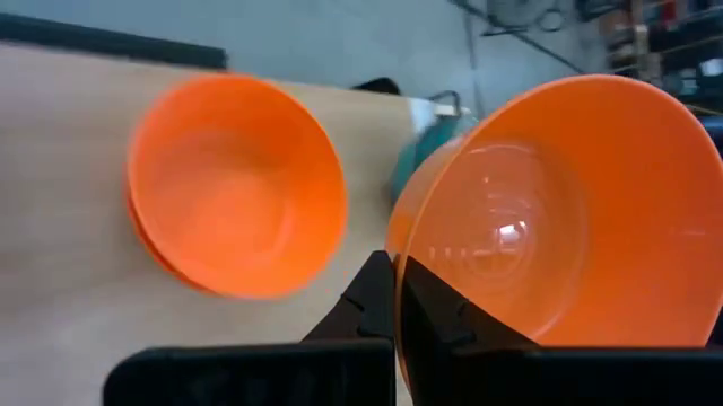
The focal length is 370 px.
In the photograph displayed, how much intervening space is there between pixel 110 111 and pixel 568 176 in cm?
25.6

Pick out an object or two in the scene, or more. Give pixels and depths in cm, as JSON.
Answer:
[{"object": "shelf bowl", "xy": [232, 186], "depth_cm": 26.6}, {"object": "held bowl", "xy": [565, 214], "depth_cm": 14.9}]

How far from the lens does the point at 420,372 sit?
75 millimetres

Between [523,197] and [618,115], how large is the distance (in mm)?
42

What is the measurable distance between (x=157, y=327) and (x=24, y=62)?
0.17 m

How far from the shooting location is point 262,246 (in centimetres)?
27.2

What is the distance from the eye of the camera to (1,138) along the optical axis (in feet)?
0.61

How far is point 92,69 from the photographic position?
0.22 meters

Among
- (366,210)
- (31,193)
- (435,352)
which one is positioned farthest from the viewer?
(366,210)

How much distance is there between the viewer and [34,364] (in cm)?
18.8

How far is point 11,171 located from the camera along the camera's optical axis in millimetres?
189

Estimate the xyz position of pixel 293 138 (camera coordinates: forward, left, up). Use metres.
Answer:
(0.271, 0.053, 0.051)

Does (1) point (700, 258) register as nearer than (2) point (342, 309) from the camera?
No

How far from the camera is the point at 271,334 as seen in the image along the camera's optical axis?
296mm

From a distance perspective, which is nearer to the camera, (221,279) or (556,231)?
(556,231)

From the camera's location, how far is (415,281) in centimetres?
8.4

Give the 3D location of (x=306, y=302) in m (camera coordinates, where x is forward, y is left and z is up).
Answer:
(0.328, 0.052, -0.086)

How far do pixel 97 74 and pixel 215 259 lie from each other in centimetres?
13.5
